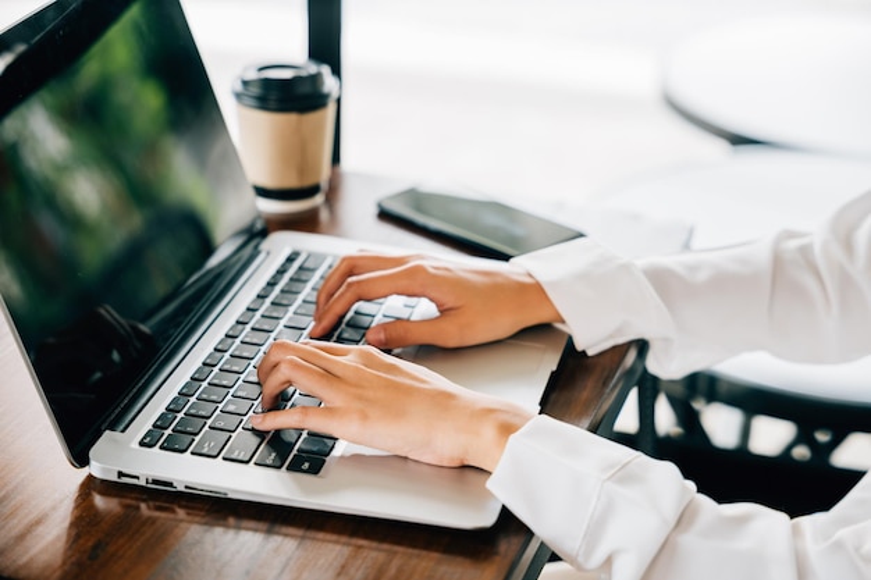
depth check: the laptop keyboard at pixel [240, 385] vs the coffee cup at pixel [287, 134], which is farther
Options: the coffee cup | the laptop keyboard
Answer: the coffee cup
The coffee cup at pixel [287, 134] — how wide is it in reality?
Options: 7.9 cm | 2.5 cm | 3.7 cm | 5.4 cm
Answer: 7.9 cm
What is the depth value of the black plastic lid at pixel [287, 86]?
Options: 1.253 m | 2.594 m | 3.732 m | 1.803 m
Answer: 1.253 m
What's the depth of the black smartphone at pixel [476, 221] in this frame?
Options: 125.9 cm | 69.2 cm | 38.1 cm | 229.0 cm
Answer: 125.9 cm
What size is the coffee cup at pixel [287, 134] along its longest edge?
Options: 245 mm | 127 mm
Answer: 127 mm
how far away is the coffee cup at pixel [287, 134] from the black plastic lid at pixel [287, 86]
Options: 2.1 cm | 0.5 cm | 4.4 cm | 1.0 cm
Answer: 4.4 cm
